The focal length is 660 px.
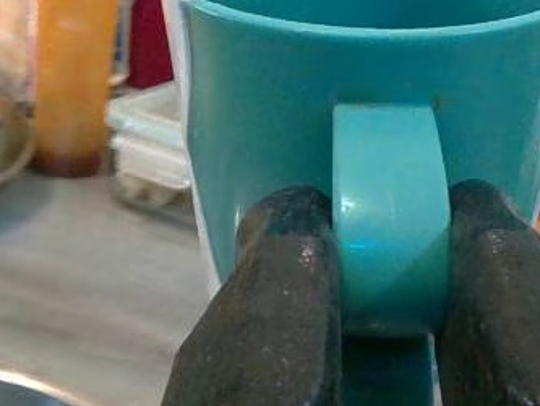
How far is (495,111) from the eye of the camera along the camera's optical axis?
0.311 ft

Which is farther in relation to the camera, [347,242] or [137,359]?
[137,359]

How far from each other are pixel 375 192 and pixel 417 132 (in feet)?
0.04

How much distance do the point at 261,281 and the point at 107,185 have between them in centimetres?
38.8

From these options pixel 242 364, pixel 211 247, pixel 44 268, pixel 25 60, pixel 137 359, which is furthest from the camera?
pixel 25 60

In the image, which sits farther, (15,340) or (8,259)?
(8,259)

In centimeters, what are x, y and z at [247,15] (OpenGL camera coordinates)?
(-0.3, 2.8, -9.8)

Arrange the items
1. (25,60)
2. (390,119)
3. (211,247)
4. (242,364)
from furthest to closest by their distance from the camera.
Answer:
(25,60)
(211,247)
(390,119)
(242,364)

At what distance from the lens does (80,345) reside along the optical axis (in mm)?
299

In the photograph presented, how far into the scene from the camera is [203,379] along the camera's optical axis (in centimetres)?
6.1

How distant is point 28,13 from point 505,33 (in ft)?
1.40

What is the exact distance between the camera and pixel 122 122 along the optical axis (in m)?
0.40

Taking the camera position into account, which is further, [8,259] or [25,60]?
[25,60]

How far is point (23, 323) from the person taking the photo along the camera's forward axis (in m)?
0.31

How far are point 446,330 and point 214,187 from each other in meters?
0.06

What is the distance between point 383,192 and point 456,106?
0.02 metres

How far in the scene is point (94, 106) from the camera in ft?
1.41

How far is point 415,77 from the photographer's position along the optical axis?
8.8cm

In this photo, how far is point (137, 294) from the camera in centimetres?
34.1

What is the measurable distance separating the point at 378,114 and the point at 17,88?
14.55 inches

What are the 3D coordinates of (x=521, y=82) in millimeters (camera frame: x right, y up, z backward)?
(38, 18, -95)

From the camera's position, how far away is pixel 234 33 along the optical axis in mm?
99

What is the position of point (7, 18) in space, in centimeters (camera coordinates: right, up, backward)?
(-17.0, 12.0, -44.8)
